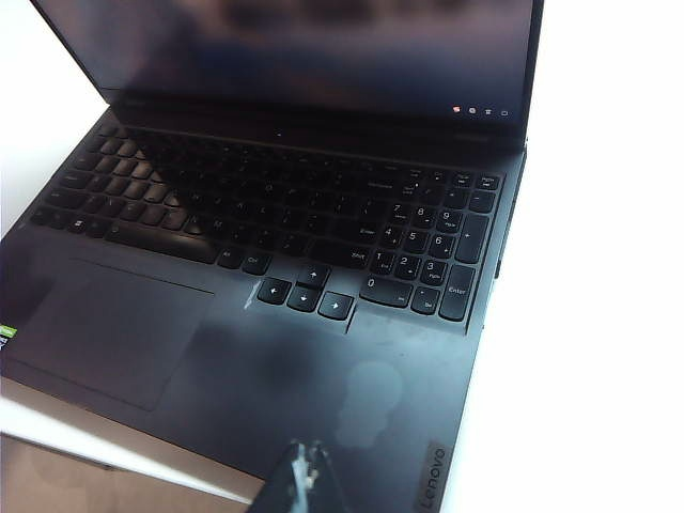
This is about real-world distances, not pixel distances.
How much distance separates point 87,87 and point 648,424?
21.98 inches

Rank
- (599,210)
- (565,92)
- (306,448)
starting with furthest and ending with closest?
1. (565,92)
2. (599,210)
3. (306,448)

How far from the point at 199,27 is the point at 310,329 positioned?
215mm

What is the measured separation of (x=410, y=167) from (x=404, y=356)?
0.13 metres

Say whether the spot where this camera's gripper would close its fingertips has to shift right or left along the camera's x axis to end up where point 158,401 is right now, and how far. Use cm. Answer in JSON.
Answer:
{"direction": "left", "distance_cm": 9.7}

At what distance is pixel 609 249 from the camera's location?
0.29 meters

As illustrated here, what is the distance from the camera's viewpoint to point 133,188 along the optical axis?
1.224 feet

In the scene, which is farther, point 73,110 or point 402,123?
point 73,110

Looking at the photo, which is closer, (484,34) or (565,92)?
(484,34)

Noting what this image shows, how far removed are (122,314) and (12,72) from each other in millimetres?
429

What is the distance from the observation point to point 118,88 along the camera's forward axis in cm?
41.3

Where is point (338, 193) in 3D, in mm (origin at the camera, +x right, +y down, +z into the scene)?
(-7, -42, 330)

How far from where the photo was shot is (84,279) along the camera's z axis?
334 mm

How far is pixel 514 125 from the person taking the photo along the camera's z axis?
305mm

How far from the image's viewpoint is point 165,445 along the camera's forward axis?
0.28 metres

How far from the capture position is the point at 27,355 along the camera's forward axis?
309mm

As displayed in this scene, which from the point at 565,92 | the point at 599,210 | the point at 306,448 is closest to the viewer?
the point at 306,448

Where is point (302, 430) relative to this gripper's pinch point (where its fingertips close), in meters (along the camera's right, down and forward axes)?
(-0.014, 0.052, 0.152)

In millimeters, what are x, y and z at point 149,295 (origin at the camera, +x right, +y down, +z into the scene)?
(-129, 26, 315)

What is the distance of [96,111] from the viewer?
0.48 meters

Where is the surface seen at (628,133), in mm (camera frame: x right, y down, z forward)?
(193, -84, 336)

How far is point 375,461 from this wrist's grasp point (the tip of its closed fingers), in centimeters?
15.2

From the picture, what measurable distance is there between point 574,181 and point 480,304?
0.400ft

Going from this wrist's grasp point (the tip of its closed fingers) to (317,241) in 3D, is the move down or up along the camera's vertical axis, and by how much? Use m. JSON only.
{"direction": "up", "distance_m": 0.046}

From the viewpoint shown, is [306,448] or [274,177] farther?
[274,177]

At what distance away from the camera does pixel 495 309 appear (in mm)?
283

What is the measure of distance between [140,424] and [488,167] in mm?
258
